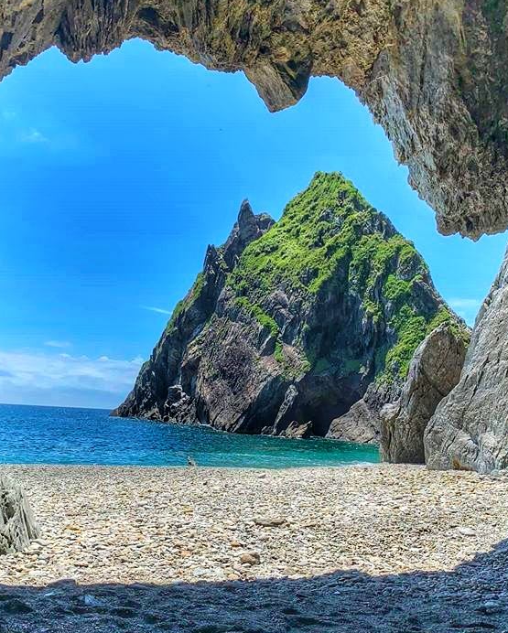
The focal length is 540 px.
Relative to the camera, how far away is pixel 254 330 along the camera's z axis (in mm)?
76075

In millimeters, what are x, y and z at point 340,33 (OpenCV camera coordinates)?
(1269, -4122, 8149)

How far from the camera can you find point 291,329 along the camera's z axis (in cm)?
7269

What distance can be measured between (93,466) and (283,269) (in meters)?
58.8

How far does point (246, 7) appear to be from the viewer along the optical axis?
26.3ft

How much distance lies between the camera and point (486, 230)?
28.0 ft

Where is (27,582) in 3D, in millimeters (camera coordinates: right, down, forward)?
(-2846, 3350, 6572)

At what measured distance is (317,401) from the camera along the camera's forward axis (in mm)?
66567

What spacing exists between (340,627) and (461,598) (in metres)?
1.88

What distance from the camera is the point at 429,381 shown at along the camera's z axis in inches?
910

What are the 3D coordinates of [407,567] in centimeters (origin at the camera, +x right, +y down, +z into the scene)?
(226, 369, 773)

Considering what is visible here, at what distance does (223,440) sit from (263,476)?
30.4 metres

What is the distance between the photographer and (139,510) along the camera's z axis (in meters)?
11.8

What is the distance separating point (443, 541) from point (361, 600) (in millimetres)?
3758

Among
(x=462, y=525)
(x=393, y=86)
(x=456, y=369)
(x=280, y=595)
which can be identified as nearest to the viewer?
(x=280, y=595)

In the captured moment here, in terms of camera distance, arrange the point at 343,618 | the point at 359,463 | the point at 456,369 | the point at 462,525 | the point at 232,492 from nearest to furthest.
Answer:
the point at 343,618
the point at 462,525
the point at 232,492
the point at 456,369
the point at 359,463

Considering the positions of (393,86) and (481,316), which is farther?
(481,316)

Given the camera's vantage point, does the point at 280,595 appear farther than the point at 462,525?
No

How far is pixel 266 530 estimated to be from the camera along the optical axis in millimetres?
9900

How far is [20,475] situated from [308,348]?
171 ft

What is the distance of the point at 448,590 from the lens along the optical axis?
21.3 ft

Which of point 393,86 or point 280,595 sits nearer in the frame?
point 280,595

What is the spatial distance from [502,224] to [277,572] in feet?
20.2
